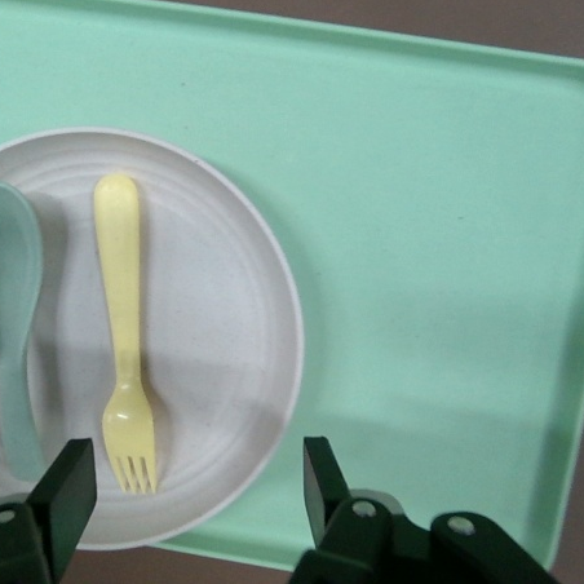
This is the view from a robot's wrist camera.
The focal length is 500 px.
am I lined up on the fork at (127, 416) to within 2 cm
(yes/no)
no
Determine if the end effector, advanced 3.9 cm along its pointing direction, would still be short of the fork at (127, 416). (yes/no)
yes
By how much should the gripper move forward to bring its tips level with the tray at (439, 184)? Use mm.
roughly 90 mm
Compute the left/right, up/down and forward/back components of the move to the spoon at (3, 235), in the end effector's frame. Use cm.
left 9.5 cm, then up 7.0 cm, then forward 7.8 cm
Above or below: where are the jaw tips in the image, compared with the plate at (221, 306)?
below
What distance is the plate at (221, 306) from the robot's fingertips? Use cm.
roughly 9.6 cm
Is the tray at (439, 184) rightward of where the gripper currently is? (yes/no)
yes
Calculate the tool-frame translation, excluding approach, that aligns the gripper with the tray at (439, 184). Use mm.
right 113 mm, then up 95 mm
